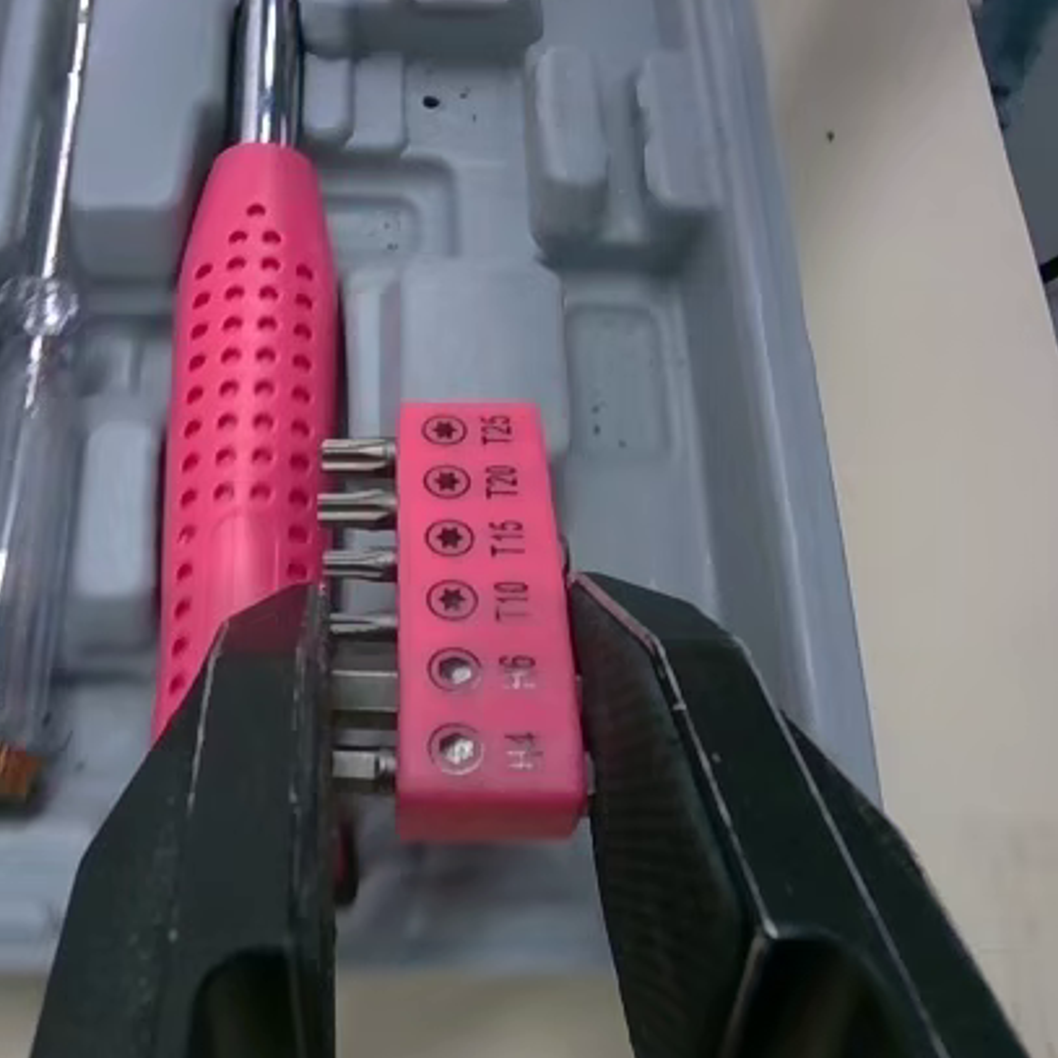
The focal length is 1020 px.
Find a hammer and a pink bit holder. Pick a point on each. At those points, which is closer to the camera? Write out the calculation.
Hammer: at (250, 380), depth: about 12.8 cm
Pink bit holder: at (495, 547), depth: about 10.1 cm
Comparison: 10.1 < 12.8
Answer: pink bit holder
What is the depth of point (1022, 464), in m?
0.152
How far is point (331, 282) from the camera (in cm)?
14.1
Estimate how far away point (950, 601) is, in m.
0.144
